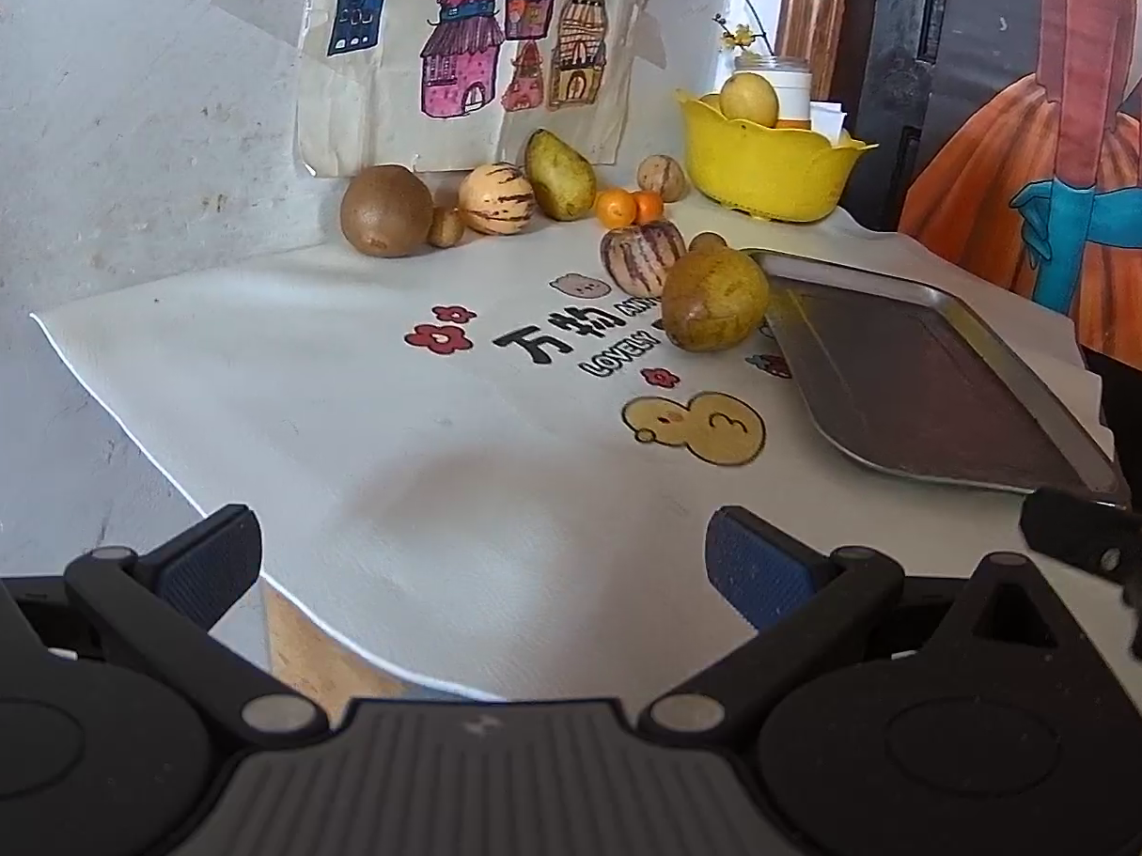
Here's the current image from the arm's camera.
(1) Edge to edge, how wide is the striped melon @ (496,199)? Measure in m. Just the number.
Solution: 0.053
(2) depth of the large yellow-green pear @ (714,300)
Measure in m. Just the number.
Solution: 0.326
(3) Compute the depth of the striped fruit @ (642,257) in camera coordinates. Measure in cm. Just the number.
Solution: 38.6
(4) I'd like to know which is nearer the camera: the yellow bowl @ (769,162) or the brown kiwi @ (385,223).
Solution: brown kiwi
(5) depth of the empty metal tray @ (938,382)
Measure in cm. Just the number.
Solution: 35.5
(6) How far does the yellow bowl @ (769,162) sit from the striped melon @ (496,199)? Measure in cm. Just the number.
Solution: 29.7
